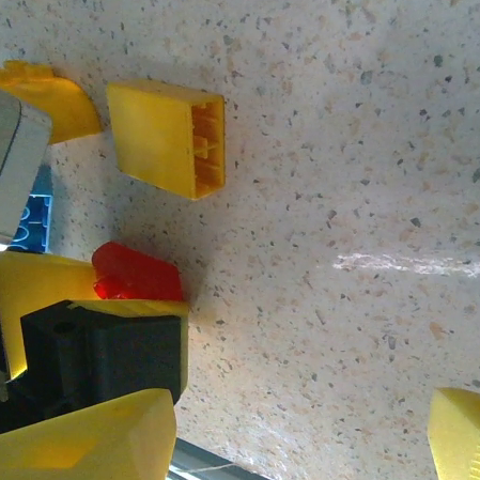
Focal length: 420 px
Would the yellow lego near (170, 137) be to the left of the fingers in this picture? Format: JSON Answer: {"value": true}
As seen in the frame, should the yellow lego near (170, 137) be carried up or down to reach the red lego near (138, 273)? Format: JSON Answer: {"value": "down"}
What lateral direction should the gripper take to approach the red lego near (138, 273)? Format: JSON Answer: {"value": "left"}
